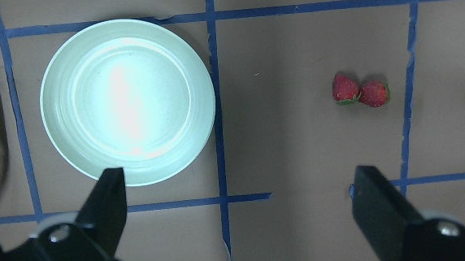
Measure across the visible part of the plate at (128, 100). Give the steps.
Real size ≈ 19.8 cm
Opposite edges: (41, 84), (213, 119)
Size in the image = √((213 − 41)² + (119 − 84)²) = 176 px
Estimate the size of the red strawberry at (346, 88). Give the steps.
Real size ≈ 3.3 cm
Opposite edges: (346, 76), (346, 104)
Size in the image = 104 − 76 = 28 px
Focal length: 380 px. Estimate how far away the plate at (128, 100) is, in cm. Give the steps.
Depth = focal length × real size / size in the image = 380 × 19.8 / 176 = 42.8 cm
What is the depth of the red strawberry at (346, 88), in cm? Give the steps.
Depth = focal length × real size / size in the image = 380 × 3.3 / 28 = 44.8 cm
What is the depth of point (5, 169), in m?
0.47
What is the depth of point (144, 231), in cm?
50.0
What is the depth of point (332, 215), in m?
0.51
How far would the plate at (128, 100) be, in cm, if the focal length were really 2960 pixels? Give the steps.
Depth = focal length × real size / size in the image = 2960 × 19.8 / 176 = 333.0 cm
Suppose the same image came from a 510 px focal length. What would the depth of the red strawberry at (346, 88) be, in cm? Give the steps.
Depth = focal length × real size / size in the image = 510 × 3.3 / 28 = 60.1 cm
